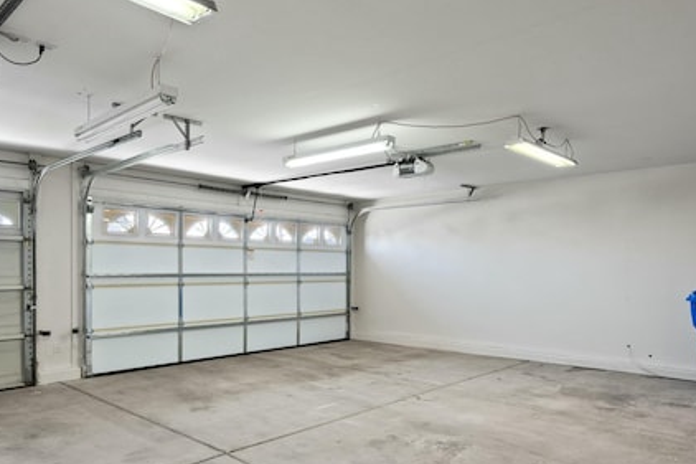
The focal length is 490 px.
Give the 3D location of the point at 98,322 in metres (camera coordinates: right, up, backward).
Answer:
(-3.05, -1.10, -5.50)

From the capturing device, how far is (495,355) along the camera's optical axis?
7.64 meters

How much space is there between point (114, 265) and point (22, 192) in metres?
1.33

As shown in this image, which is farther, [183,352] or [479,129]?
[183,352]

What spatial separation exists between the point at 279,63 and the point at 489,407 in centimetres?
368

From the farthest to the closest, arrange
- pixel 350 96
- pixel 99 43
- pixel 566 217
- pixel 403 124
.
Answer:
pixel 566 217 > pixel 403 124 > pixel 350 96 > pixel 99 43

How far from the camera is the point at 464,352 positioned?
25.9 ft

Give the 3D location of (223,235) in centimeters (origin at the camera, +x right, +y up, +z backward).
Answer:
(-189, -6, -713)

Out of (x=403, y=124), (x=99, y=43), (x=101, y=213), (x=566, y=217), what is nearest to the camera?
(x=99, y=43)

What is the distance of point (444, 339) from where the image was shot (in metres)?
8.17

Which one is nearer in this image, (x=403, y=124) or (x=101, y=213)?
(x=403, y=124)

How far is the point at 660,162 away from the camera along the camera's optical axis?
6.42m

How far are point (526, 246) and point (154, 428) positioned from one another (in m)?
5.78

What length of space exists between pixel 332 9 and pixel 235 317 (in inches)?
217

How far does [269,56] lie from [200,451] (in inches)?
106

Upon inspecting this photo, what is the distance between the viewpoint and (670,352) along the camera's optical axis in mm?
6410

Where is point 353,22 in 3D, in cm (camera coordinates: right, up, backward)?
(1, 107, -262)

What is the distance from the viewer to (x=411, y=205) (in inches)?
343

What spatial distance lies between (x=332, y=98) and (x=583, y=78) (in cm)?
165

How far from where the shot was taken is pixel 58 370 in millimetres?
5104

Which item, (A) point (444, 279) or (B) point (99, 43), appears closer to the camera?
(B) point (99, 43)

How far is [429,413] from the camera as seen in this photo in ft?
14.7

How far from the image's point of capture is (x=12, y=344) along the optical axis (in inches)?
189
